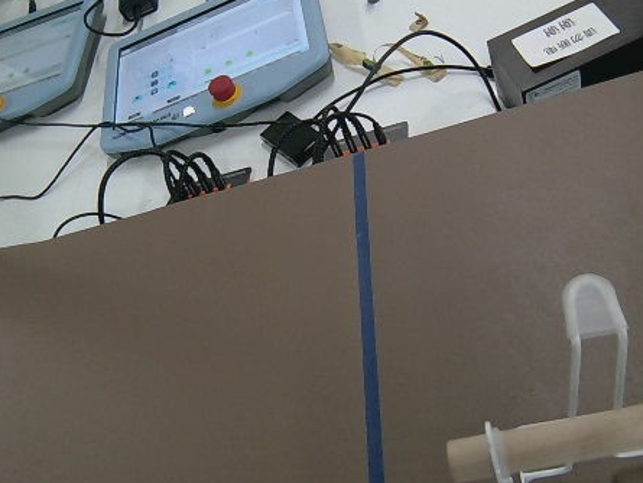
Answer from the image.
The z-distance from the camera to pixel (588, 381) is 0.38 m.
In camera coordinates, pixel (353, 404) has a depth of 0.43 m.
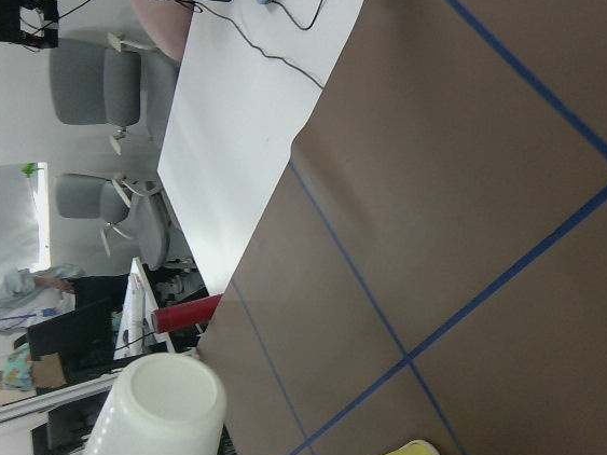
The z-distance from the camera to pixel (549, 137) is 0.49 m.
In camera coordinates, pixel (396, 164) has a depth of 0.68 m.
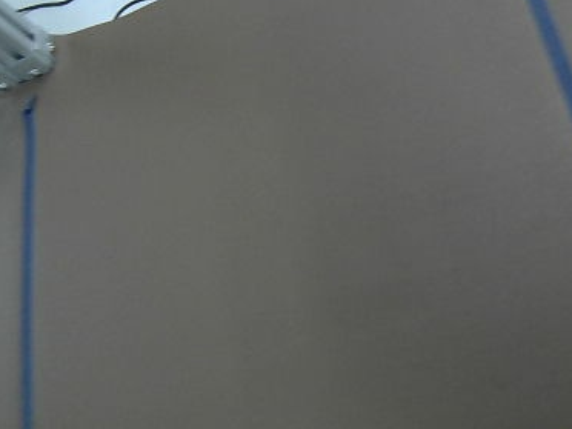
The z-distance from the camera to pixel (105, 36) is 0.60 m.
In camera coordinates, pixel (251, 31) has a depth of 0.53 m.
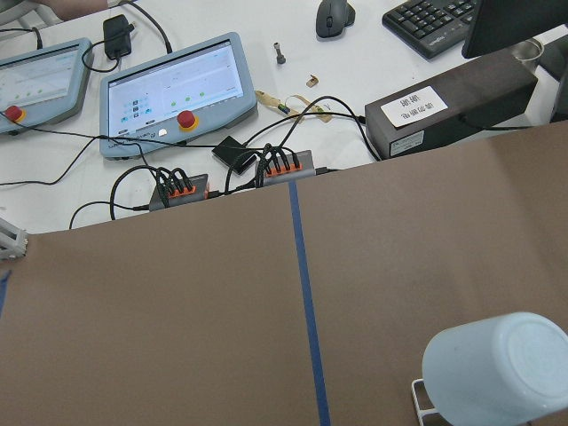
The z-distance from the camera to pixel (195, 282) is 0.49 m.
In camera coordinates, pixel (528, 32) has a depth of 0.51 m.
